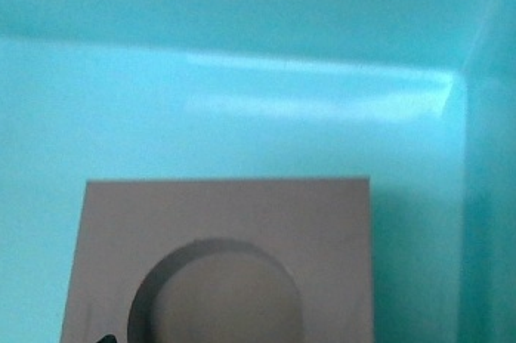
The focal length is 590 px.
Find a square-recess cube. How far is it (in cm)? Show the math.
Location: (231, 290)
Edges: (62, 337), (371, 337)
Apparent size = 371 − 62 = 309 px
Real size ≈ 8.8 cm
Distance from the camera = focal length × real size ÷ apparent size = 590 × 8.8 ÷ 309 = 16.8 cm
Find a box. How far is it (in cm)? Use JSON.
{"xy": [53, 24], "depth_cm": 29.1}
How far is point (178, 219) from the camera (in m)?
0.178
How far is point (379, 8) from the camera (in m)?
0.251
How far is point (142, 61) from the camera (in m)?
0.296
